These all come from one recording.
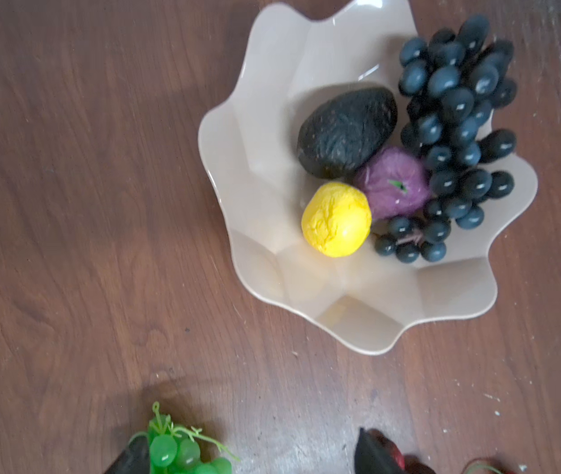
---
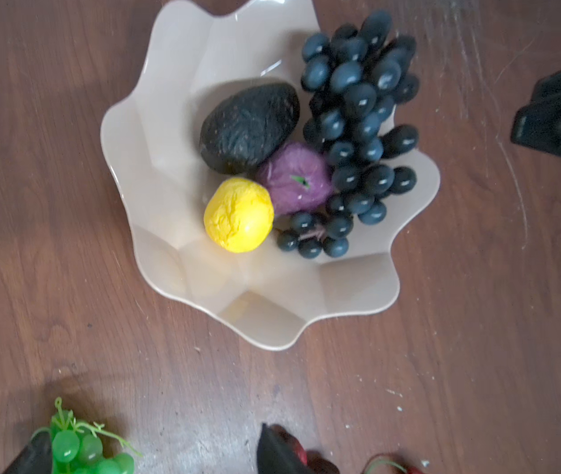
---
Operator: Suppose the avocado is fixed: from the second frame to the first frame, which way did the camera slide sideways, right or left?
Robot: left
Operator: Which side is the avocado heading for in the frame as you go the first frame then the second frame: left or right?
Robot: left
